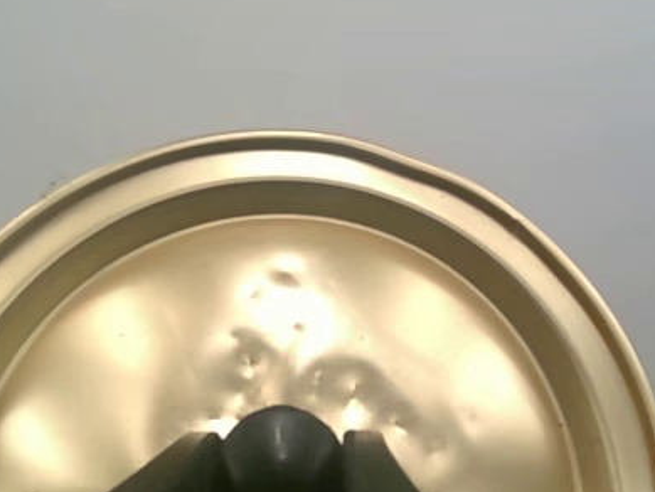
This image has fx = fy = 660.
> Find the depth of the point at [76, 115]. A rough figure will do.
36 cm.
> The point at [622, 219] — depth? A rough figure will do.
36 cm.
> How far is the point at [517, 154] away from the point at [76, 115]? A rough figure will do.
24 cm.
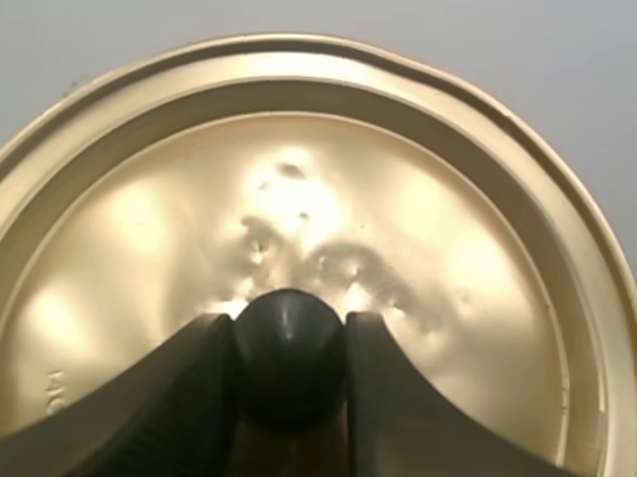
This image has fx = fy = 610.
> Find the depth of the point at [113, 24]. A rough figure will do.
35 cm.
> The point at [71, 17] — depth? A rough figure will do.
35 cm.
> How far is the point at [71, 17] away from the point at [5, 47]? A rough figure will do.
4 cm.
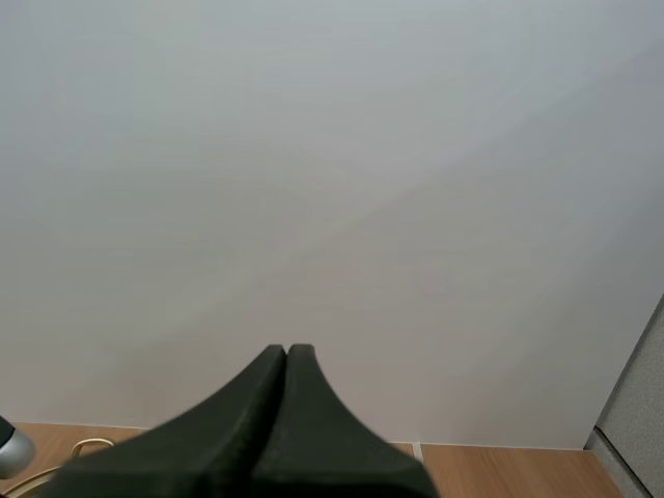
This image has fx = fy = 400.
> Find the depth of the point at [643, 381]. A rough figure will do.
51 cm.
> The point at [202, 255] — depth? A rough figure will do.
46 cm.
> How far is the point at [236, 389] away from the point at [138, 414]? A rough figure will do.
59 cm.
